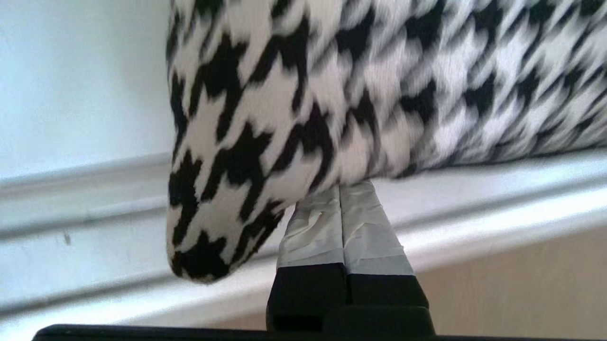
Distance between the surface at [96, 182] and the surface at [75, 192] please
Report lengths in mm. Format: JSON Answer: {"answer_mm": 12}
Along the viewing direction, how far away is the surface at [75, 192]? Report lengths in mm. Format: JSON Answer: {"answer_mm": 167}
Is the surface at [134, 140] less than 300 mm out from the lens? Format: JSON Answer: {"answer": true}
How far does the surface at [132, 210] lie from the point of view of this shot? Report lengths in mm. Format: JSON Answer: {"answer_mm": 173}
Length of the straight line joining the surface at [134, 140] and the surface at [195, 318]? Report lengths in mm. Format: JSON Answer: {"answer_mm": 111}
depth from camera for the surface at [195, 318]
Report lengths in mm. Format: JSON Answer: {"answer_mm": 186}
